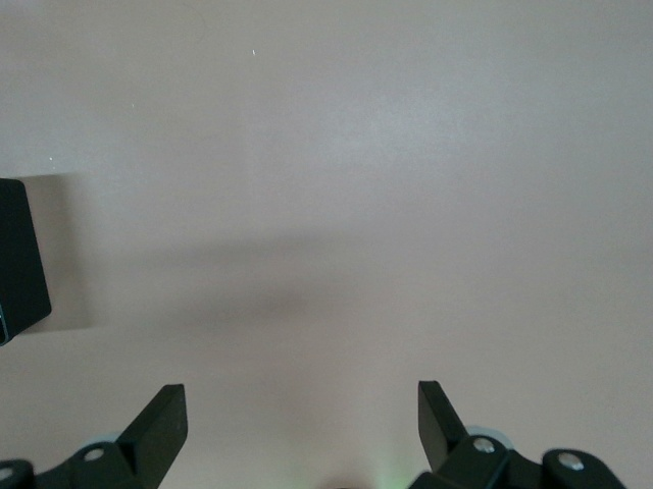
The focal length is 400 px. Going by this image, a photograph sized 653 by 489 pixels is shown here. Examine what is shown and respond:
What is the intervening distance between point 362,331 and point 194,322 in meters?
0.275

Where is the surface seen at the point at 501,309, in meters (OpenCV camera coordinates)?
(0.275, 0.101, 0.626)

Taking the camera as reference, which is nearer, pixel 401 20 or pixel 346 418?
pixel 401 20

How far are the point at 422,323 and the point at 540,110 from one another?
1.194ft

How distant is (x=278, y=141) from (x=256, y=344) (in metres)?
0.328

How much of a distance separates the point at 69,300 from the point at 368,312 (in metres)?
0.490

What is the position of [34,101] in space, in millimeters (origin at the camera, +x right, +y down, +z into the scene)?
(-441, -217, 584)

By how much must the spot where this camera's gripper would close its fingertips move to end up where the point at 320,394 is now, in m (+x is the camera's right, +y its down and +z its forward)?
(-0.003, 0.191, 0.500)

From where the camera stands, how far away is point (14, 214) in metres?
0.572

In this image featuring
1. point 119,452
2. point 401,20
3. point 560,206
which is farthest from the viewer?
point 560,206

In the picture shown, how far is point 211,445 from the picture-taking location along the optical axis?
2.259 feet

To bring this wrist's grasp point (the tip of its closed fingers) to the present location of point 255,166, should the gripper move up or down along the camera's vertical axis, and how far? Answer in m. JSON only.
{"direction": "up", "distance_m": 0.180}

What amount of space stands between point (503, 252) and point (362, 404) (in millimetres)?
340

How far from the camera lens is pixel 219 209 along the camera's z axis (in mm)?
608

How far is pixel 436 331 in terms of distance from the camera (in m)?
0.637

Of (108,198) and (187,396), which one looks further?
(187,396)

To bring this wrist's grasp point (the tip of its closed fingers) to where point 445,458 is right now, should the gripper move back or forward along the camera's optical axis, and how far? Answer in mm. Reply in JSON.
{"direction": "back", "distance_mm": 46}

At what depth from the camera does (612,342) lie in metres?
0.632

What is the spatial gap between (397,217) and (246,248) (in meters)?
0.239

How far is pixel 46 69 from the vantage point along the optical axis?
0.575 m

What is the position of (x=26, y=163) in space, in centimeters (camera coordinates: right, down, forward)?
(-46.7, -12.7, 60.2)

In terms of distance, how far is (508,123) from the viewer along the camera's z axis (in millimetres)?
574

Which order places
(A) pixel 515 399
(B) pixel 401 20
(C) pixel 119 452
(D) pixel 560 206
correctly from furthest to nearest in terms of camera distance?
1. (A) pixel 515 399
2. (D) pixel 560 206
3. (B) pixel 401 20
4. (C) pixel 119 452

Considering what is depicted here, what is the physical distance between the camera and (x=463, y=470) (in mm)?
96

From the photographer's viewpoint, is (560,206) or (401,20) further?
(560,206)

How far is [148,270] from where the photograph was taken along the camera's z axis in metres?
0.630

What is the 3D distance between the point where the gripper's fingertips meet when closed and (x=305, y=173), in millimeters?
464
